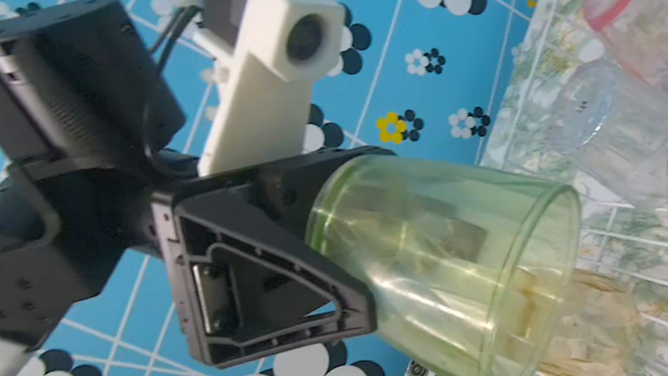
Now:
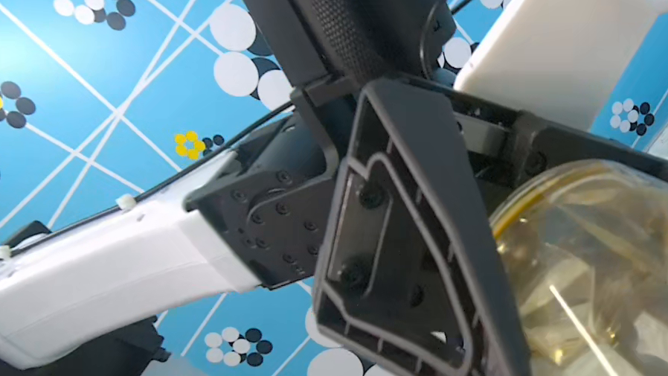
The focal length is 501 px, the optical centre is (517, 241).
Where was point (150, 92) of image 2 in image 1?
out of view
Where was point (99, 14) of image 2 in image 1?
out of view
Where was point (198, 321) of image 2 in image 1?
out of view
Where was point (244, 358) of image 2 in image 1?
out of view
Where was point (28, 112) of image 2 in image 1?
out of view
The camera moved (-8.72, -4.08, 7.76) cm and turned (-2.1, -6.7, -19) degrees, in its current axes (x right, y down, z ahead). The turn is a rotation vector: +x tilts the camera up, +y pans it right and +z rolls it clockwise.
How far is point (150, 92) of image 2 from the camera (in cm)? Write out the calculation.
Match in image 1: out of view, so can't triangulate
Estimated depth ≈ 57.2 cm
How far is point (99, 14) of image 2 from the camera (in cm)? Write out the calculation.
Match in image 1: out of view, so can't triangulate
Estimated depth ≈ 53.8 cm
